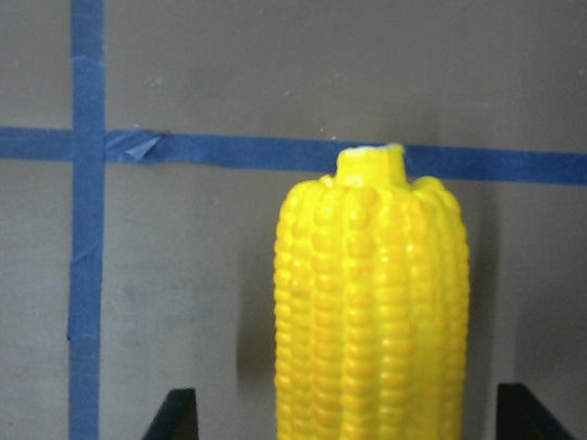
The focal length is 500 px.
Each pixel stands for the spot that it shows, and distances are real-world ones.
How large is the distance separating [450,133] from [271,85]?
5.7 centimetres

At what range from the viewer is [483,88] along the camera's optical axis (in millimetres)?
152

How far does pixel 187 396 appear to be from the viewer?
0.141 m

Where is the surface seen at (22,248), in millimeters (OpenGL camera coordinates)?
(-87, -9, -162)

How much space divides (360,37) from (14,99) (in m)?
0.109

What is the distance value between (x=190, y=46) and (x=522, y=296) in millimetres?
130

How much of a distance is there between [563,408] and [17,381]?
17.8 centimetres

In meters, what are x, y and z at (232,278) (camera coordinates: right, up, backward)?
(-0.019, -0.019, -0.160)

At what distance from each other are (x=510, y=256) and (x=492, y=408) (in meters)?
0.050

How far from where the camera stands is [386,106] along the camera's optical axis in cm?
15.3

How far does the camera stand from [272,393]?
163 millimetres

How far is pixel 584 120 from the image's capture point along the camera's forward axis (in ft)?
0.496

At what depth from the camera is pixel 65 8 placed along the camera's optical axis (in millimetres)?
154

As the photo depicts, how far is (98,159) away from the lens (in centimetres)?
15.8

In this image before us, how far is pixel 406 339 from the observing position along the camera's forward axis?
11.6 cm

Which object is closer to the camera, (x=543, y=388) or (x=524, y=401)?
(x=524, y=401)

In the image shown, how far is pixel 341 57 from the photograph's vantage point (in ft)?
0.500

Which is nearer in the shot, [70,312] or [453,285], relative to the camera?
[453,285]

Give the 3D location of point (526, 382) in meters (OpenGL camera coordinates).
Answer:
(0.075, -0.052, -0.160)

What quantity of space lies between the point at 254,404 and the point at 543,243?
0.106m

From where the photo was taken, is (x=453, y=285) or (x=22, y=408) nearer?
(x=453, y=285)
